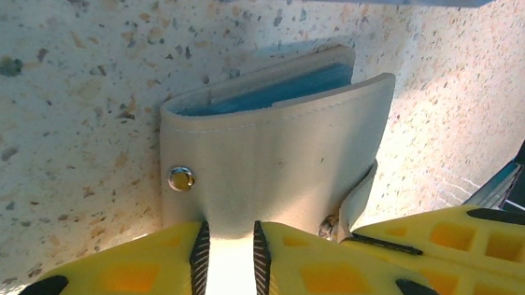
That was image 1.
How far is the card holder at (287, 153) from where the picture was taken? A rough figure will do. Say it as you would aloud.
nine centimetres
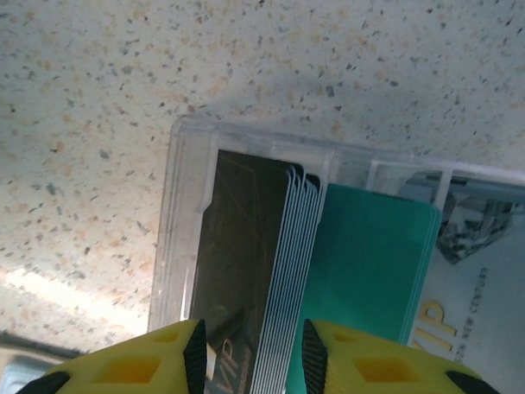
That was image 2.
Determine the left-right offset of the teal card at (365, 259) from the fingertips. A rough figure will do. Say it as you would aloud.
right three centimetres
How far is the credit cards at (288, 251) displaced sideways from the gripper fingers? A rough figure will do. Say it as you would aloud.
right one centimetre
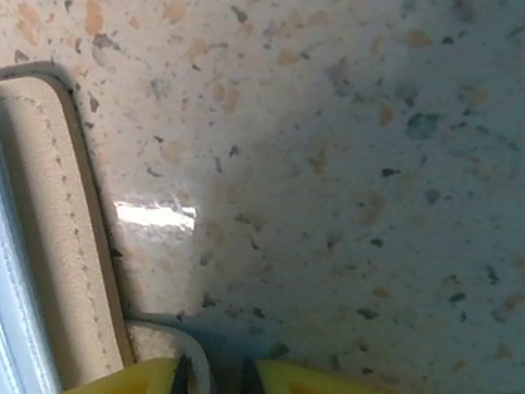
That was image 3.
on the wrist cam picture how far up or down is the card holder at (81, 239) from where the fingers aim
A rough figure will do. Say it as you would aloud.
up two centimetres
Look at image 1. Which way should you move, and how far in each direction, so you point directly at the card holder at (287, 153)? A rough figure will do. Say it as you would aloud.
right one centimetre, then up two centimetres
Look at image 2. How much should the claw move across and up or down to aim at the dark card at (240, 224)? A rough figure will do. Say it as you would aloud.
left zero centimetres, then up two centimetres
